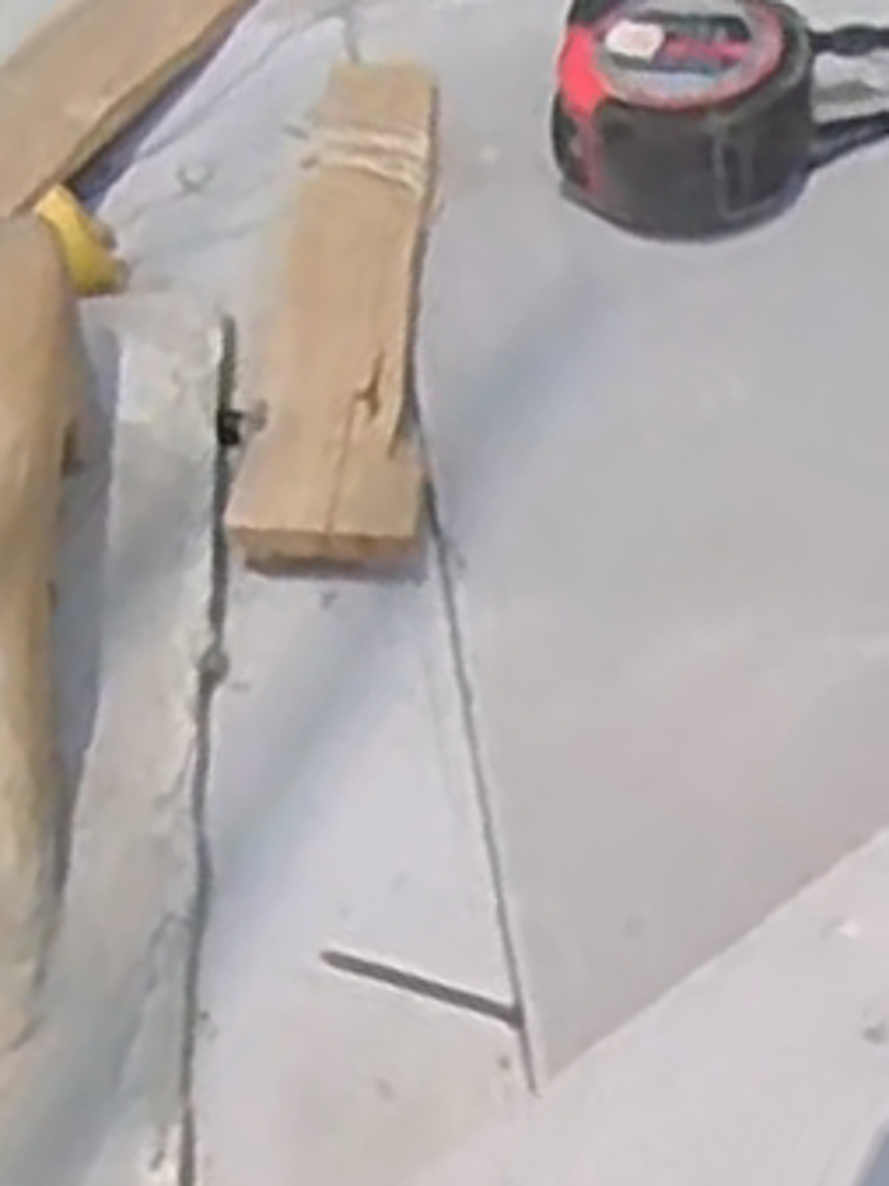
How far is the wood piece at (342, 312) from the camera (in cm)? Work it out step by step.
Endpoints: (346, 63), (326, 565)
Actual size ~ 14.4 cm
Size in the image = sqrt((346 - 326)**2 + (565 - 63)**2) = 502 px
Focal length ~ 2340 px
Distance = focal length * actual size / size in the image = 2340 * 14.4 / 502 = 67.1 cm
